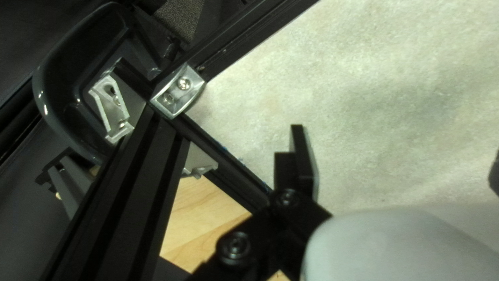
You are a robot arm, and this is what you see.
In camera coordinates, the silver bracket at pixel <178, 90> has a depth of 9 inches.
The silver bracket at pixel <178, 90> has a width of 1 inch.
